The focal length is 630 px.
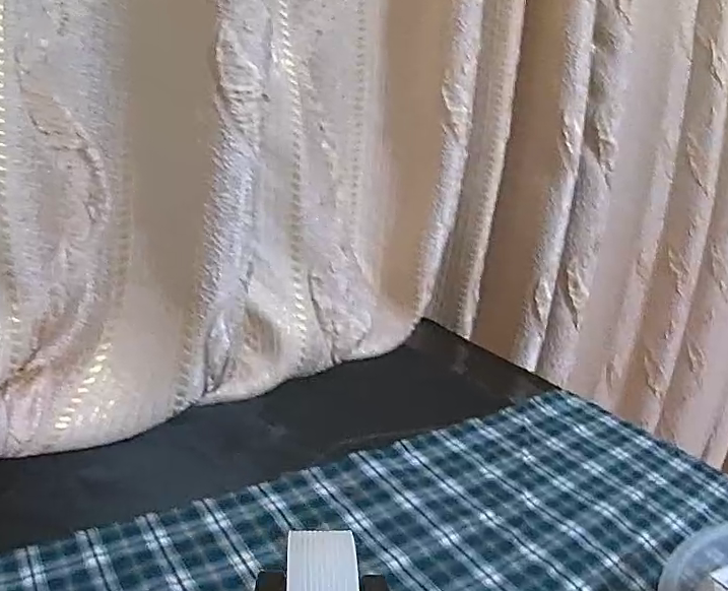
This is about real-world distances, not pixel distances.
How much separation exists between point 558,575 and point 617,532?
6.6 centimetres

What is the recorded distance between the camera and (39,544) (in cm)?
29.9

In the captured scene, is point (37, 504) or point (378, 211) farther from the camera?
point (378, 211)

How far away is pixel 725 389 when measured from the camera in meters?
1.24

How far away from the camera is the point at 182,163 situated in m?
0.39

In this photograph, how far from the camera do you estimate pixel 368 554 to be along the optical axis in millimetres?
324

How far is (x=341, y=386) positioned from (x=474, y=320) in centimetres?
23.7

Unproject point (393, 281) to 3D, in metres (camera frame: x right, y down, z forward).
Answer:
(0.028, -0.013, 0.591)

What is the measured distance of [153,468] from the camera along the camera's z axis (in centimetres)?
38.3

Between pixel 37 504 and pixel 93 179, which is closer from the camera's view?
pixel 37 504

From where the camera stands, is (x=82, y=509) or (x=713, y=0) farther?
(x=713, y=0)

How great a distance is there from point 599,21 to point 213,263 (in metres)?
0.54

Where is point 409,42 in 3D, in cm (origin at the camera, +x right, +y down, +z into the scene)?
(4.3, -23.0, 53.1)

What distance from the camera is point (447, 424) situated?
0.47 m

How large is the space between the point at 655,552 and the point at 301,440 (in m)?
0.26

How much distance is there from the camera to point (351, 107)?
1.799 ft

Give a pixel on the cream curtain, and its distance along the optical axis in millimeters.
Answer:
(113, 96), 398 millimeters

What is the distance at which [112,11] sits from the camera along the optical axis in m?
0.38
